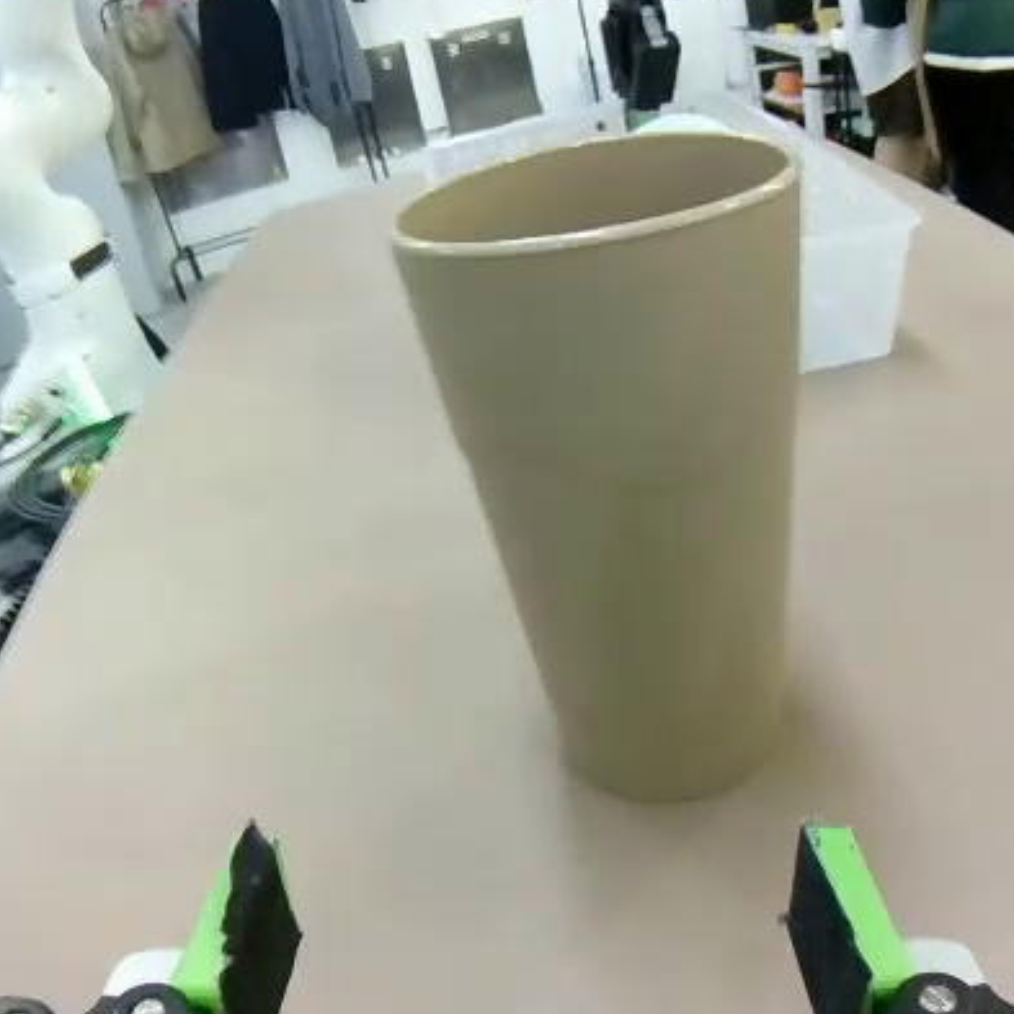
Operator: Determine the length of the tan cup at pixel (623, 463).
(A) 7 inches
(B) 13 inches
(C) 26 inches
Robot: A
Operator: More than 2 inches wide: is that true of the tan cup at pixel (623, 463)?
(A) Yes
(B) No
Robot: A
